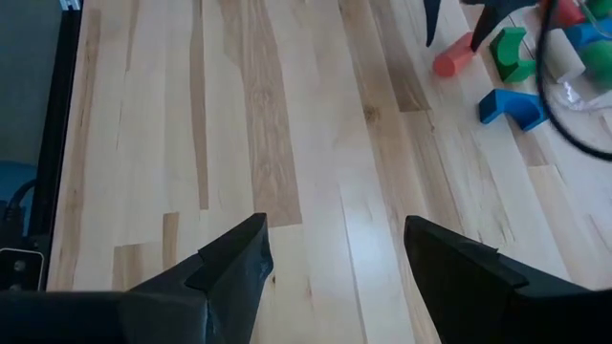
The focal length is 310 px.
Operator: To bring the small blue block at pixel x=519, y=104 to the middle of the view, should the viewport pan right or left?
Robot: right
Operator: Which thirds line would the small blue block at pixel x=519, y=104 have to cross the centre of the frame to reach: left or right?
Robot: left
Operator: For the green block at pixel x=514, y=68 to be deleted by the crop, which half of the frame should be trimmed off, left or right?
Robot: right
